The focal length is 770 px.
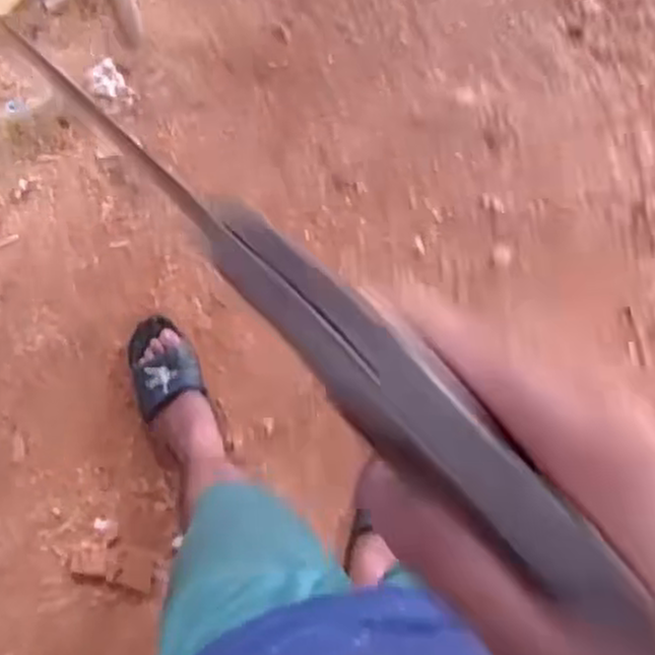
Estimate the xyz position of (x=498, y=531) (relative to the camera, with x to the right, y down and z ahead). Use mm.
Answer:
(41, 51, 233)

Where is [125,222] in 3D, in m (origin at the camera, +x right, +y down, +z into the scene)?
(-0.361, -0.188, 1.322)

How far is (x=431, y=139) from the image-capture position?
1.400 metres

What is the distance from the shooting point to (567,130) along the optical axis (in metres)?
1.426

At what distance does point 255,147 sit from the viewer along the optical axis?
1381 mm

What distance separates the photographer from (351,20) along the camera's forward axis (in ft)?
4.491

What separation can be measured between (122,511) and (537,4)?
3.779 feet

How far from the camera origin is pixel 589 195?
1.441 meters

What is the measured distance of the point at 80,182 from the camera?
132.0cm

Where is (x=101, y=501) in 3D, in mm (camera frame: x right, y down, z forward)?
(-399, 293, 1353)

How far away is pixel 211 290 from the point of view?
132.1cm

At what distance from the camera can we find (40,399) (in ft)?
4.406

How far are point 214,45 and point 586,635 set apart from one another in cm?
130.1

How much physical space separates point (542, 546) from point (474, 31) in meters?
1.320

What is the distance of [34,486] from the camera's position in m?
1.341

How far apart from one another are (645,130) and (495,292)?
38.6 centimetres
